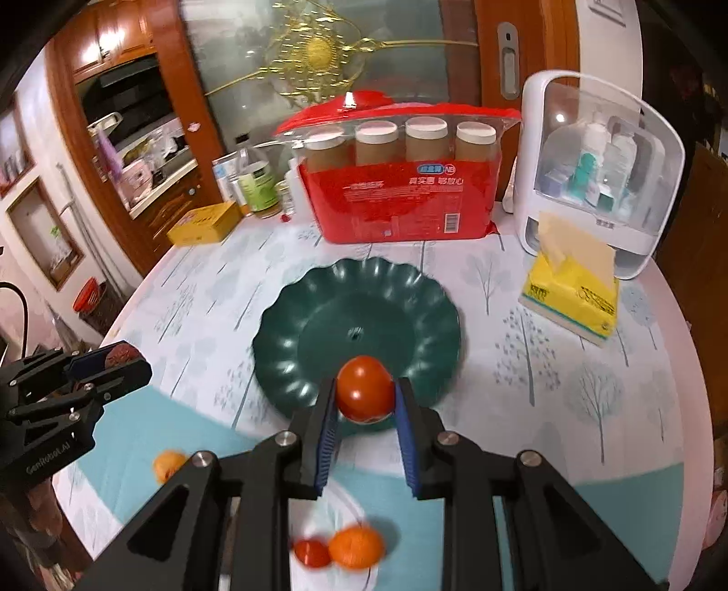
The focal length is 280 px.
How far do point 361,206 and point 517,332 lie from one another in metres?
0.271

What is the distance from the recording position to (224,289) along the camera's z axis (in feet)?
1.419

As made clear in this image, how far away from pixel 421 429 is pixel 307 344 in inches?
10.50

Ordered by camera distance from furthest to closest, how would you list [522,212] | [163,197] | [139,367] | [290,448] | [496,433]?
[163,197] → [522,212] → [496,433] → [139,367] → [290,448]

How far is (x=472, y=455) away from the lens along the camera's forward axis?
0.064 meters

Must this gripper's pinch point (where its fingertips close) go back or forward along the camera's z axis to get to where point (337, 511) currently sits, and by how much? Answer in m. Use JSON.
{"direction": "forward", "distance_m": 0.082}

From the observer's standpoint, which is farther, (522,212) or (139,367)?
(522,212)

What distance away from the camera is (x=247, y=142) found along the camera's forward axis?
448mm

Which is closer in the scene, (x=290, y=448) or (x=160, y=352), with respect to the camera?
(x=290, y=448)

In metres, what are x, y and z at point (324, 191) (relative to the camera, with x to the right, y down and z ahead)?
(-0.057, -0.170, 0.361)

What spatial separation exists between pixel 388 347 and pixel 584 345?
10.04 inches

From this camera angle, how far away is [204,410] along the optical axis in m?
0.294

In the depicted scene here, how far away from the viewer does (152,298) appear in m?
0.463

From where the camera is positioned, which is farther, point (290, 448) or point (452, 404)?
point (452, 404)

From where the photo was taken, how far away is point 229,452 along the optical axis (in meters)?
0.257

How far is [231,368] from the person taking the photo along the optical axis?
12.95 inches

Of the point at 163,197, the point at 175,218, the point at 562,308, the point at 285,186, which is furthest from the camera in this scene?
the point at 175,218

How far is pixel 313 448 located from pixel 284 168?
568mm

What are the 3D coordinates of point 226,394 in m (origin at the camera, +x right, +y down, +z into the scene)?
(-0.173, 0.102, 0.305)

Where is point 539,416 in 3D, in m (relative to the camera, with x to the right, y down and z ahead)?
(0.183, 0.109, 0.235)

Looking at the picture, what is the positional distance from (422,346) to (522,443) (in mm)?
154

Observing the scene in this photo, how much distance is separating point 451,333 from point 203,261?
0.500 metres

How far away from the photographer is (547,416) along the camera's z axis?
0.233 meters

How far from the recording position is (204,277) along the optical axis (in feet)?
1.538

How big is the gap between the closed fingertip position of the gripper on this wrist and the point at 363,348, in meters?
0.186

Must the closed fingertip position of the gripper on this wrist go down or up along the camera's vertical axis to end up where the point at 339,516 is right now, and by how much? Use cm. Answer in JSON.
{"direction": "down", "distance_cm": 15.3}

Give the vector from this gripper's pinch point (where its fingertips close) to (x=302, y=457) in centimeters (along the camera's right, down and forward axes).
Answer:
(-1.9, 0.5, -5.8)
